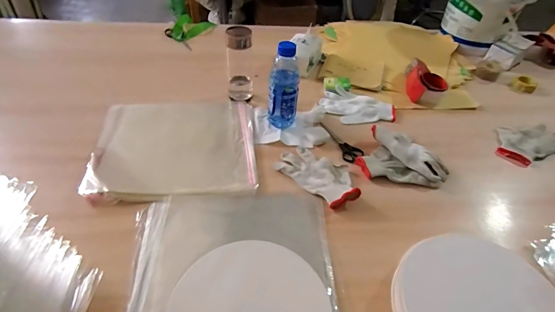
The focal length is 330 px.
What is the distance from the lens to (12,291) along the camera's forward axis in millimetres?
383

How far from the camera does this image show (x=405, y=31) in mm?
1175

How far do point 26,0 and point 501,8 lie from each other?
251.2 centimetres

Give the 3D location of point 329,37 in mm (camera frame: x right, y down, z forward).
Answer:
(180, -411, 1160)

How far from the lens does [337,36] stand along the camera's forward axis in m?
1.168

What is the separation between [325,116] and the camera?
2.822 ft

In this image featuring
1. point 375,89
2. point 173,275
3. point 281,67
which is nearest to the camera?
point 173,275

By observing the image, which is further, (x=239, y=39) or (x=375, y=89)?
(x=375, y=89)

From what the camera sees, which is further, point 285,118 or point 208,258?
point 285,118

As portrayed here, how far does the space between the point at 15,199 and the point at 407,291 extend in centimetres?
53.5

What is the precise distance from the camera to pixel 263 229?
0.620 m

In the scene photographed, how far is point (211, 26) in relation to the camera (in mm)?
1240

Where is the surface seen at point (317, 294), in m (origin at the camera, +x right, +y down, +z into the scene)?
(0.062, 0.218, 0.524)

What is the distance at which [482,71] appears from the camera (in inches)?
41.71

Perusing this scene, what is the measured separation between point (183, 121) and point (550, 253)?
0.778 m

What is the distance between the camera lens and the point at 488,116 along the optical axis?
90.5 centimetres

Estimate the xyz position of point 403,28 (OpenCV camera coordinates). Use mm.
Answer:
(446, -452, 1187)

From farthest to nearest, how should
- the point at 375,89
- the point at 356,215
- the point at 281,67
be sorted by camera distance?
the point at 375,89 > the point at 281,67 > the point at 356,215

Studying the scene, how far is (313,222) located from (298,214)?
0.112ft

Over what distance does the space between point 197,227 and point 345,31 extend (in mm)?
915

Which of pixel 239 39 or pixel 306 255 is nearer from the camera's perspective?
pixel 306 255

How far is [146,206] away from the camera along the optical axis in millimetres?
626

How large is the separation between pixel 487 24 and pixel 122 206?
1.232 meters
